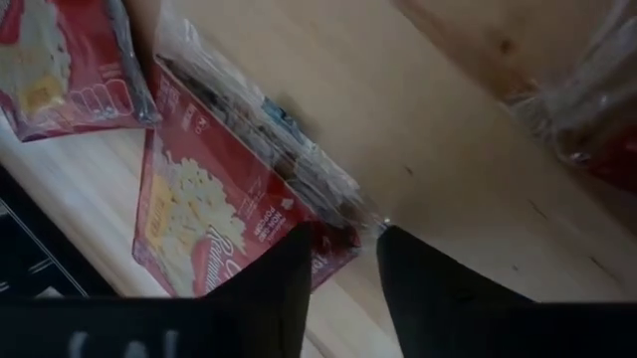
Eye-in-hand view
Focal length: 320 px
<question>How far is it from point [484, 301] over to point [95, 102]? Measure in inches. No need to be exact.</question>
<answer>Best guess: 6 inches.</answer>
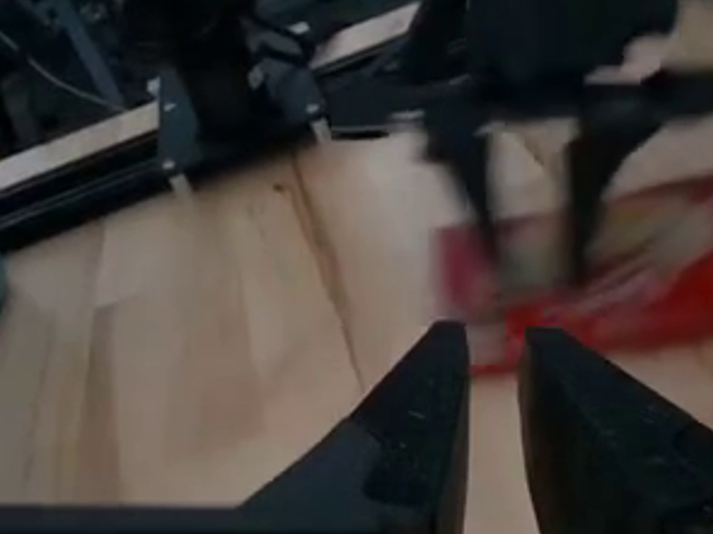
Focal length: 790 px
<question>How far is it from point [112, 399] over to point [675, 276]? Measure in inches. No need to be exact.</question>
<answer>Best guess: 11 inches.</answer>
